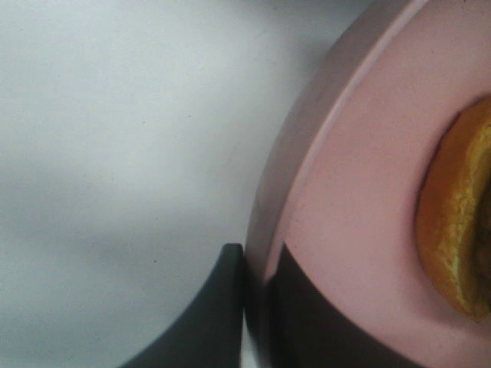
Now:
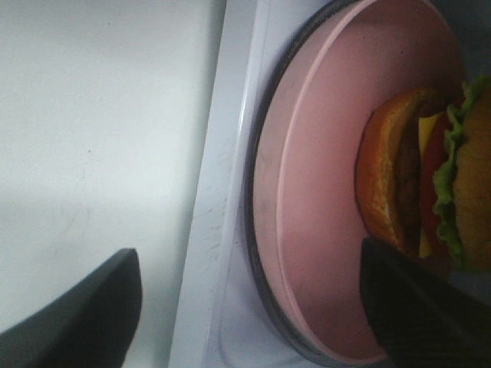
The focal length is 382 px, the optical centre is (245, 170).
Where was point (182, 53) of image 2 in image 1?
out of view
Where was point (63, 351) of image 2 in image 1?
on the gripper
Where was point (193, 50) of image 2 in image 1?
out of view
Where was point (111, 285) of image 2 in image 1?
on the gripper
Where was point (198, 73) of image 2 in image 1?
out of view
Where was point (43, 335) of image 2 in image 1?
on the gripper
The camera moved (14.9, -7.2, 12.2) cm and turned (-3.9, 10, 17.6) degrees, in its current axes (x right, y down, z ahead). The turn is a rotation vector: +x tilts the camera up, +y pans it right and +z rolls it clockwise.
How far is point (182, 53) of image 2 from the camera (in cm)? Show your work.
Match in image 1: out of view, so can't triangulate
Depth ≈ 20.9 cm
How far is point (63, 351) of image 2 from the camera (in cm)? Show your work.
Match in image 1: it moves with the camera, so can't triangulate
Depth ≈ 7.4 cm
